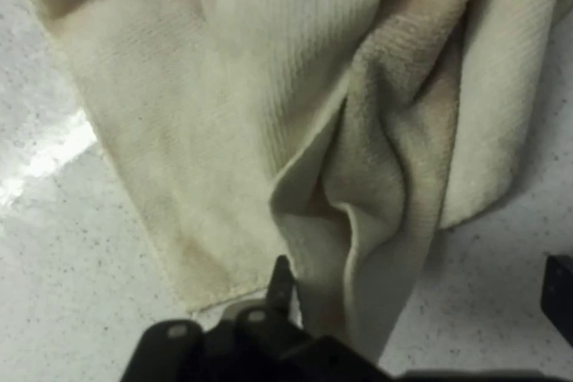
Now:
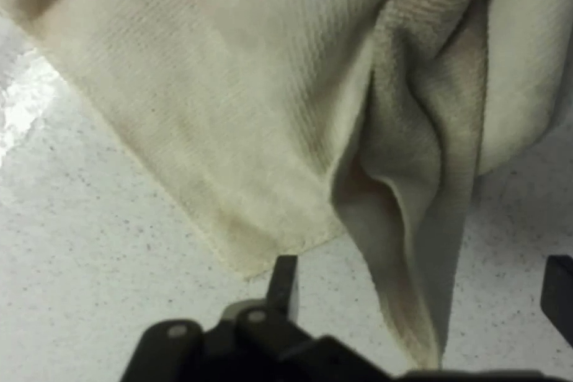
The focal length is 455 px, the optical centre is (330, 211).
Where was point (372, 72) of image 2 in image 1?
[345, 99]
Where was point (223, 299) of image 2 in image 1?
hidden
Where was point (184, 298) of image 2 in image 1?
[121, 327]
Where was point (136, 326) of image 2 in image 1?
[64, 353]
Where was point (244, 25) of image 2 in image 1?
[234, 33]
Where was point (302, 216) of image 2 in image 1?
[260, 250]
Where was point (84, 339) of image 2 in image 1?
[5, 361]
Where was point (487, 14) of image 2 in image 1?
[461, 70]
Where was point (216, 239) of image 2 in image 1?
[168, 261]
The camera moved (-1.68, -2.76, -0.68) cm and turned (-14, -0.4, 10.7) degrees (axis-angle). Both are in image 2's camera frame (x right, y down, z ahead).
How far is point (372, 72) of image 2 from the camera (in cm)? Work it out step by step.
Match in image 1: (345, 99)
Lens distortion: small
Corrected for the turn = (345, 99) rotated by (14, 0.4, -10.7) degrees = (316, -30)
Parallax in y = -30 - 72 = -102 px
Pixels from centre = -30 - 211 = -241 px
Depth = (focal length * move down - pixels from centre * move ahead) / parallax = (455 * (-2.76) - (-241) * (-0.68)) / (-102) = (-1255.8 - 163.88) / (-102) = -1419.68 / (-102) = 13.9 cm
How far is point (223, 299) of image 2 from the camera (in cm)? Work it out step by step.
Match in image 1: hidden, so can't triangulate
Depth by eye ≈ 24.4 cm
